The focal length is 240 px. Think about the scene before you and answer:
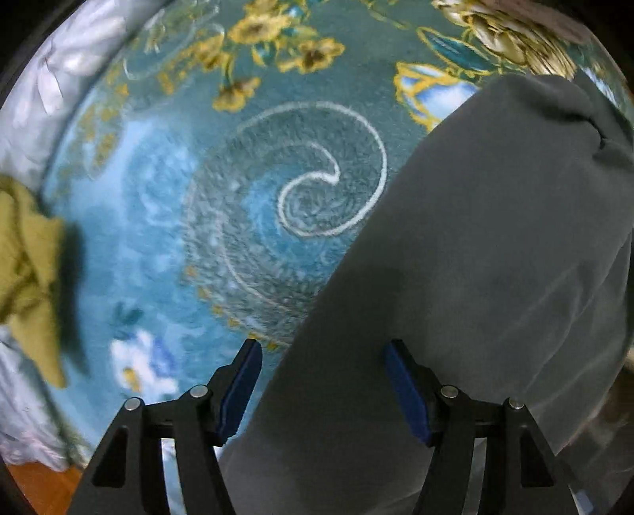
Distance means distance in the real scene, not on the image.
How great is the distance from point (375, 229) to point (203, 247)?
10.6 centimetres

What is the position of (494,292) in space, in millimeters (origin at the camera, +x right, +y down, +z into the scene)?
(101, 11, 114)

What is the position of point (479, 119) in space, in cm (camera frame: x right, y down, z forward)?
(10.0, -9.7, 10.4)

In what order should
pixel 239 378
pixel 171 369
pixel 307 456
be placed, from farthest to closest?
pixel 171 369
pixel 307 456
pixel 239 378

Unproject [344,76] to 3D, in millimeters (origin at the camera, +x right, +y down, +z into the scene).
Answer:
(15, -118, 110)

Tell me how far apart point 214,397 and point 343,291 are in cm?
7.9

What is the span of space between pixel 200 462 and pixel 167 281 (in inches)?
5.55

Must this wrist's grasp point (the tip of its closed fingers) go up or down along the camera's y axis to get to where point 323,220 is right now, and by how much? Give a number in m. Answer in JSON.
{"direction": "up", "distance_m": 0.066}

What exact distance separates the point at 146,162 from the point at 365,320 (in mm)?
187

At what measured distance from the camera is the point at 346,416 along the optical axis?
12.8 cm

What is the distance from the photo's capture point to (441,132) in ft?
0.363

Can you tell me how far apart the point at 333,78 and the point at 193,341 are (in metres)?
0.205

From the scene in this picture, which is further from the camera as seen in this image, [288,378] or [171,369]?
[171,369]

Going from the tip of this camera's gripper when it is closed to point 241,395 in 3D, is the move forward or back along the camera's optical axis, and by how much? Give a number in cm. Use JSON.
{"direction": "back", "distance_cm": 4.4}

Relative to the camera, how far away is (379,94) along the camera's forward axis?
11.1cm

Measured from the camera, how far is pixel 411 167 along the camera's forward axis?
0.115 m

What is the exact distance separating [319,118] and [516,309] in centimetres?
16.5

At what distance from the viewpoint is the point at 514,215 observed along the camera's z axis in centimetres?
10.8

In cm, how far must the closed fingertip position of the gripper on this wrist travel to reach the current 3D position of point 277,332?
3.6

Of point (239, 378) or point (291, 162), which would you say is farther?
point (291, 162)

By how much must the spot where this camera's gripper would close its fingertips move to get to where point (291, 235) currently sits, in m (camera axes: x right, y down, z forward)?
(-0.018, -0.058, 0.007)

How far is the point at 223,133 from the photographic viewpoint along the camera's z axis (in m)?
0.125

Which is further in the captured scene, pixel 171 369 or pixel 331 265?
pixel 171 369

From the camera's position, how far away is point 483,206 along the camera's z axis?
11.2 cm

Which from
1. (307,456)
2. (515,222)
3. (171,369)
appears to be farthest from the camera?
(171,369)

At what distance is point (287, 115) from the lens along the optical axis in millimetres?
119

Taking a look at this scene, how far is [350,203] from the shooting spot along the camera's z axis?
129 millimetres
